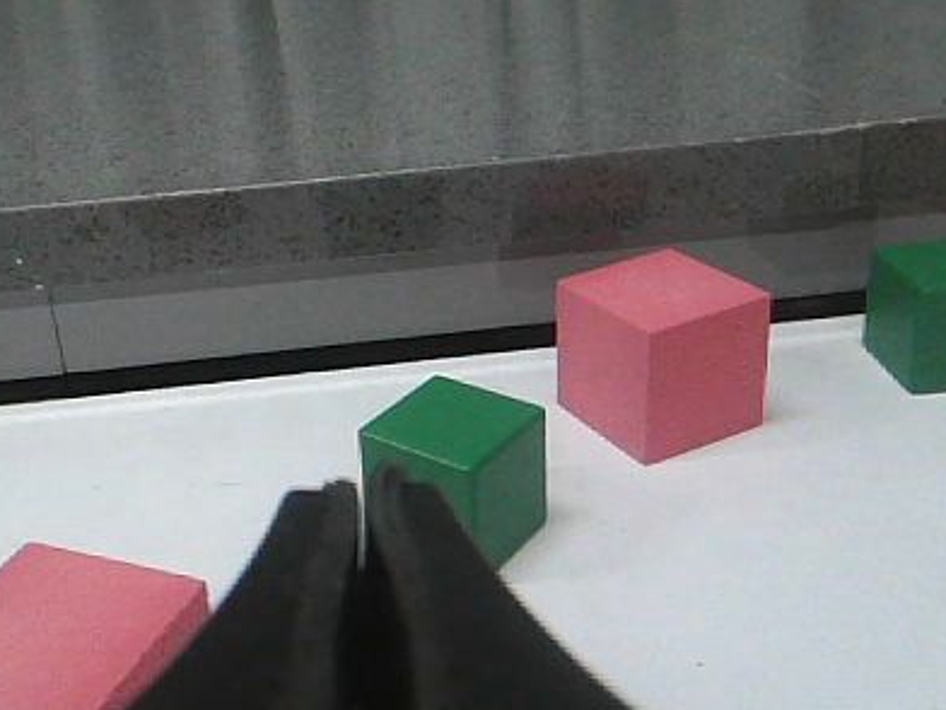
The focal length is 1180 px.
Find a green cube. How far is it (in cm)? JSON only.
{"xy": [454, 457], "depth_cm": 39.8}
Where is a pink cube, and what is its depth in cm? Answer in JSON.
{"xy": [44, 679], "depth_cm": 29.8}
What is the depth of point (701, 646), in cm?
37.5
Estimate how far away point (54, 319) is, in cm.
55.2
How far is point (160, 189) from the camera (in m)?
0.530
